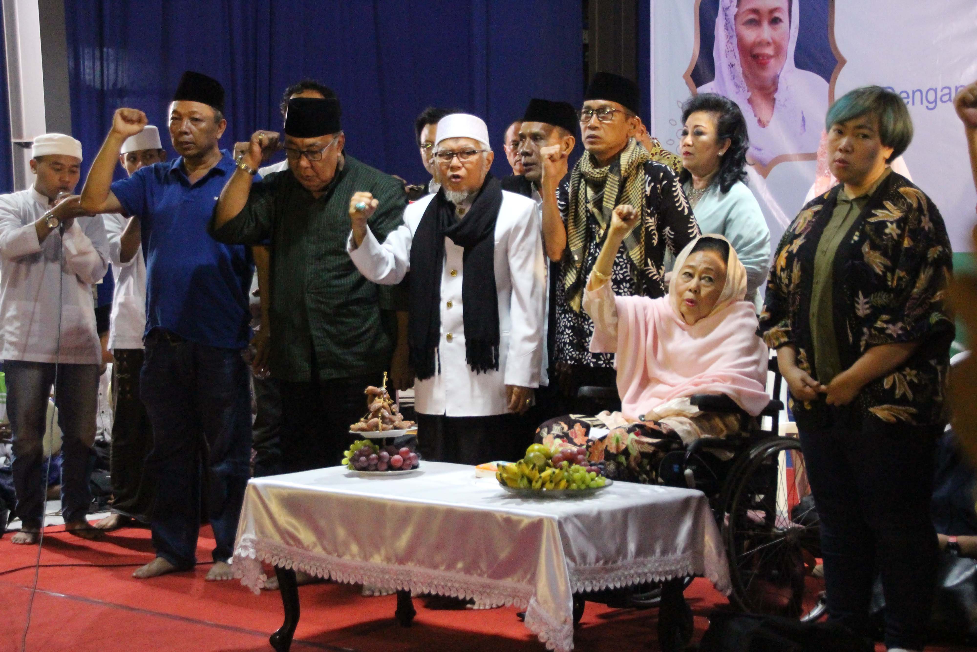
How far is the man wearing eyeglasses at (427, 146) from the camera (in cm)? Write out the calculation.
Opposite edges: (448, 108), (426, 192)
Real span ≈ 37.5 cm
Span in pixels = √((448 - 426)² + (192 - 108)²) = 87 px
Focal length ≈ 1040 px
Depth = focal length × real span / span in pixels = 1040 × 37.5 / 87 = 448.3 cm
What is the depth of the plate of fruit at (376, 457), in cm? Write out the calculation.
Opposite edges: (343, 453), (419, 466)
Real span ≈ 21.8 cm
Span in pixels = √((419 - 343)² + (466 - 453)²) = 77 px
Depth = focal length × real span / span in pixels = 1040 × 21.8 / 77 = 294.4 cm
